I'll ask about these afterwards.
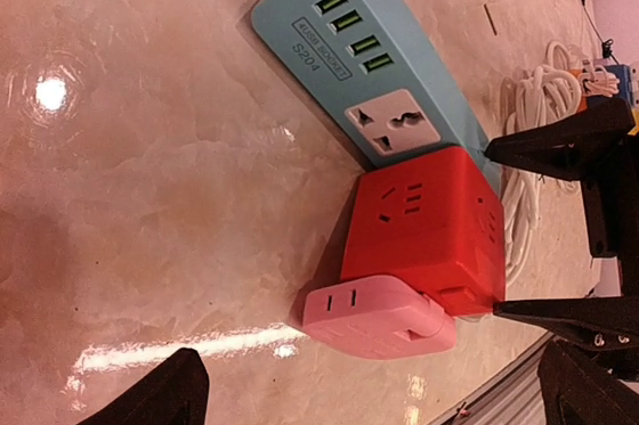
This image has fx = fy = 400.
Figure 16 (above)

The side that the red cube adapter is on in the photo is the right.
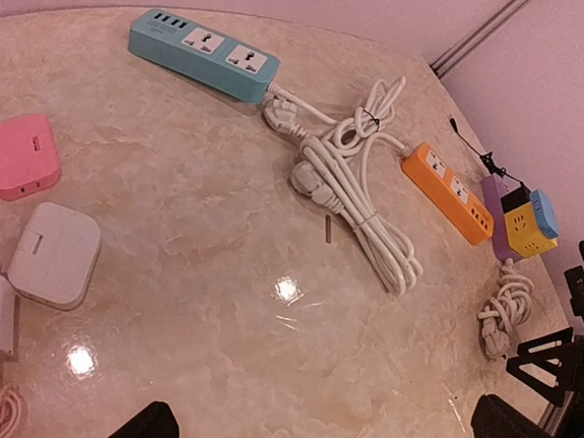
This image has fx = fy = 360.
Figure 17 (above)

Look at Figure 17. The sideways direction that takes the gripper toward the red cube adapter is left.
